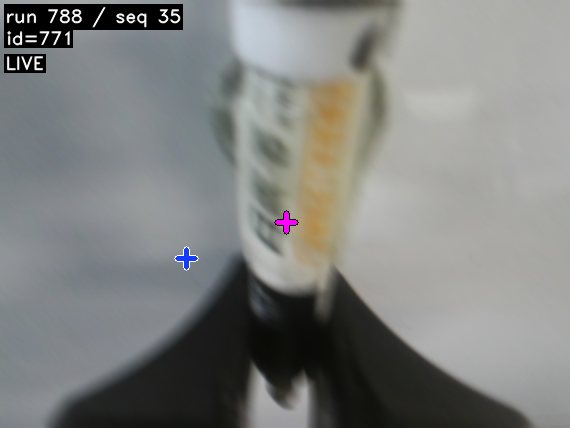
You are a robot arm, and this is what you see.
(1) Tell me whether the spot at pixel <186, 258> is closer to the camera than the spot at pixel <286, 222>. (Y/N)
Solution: N
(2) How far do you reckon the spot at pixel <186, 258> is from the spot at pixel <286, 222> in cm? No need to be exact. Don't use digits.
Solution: eight centimetres
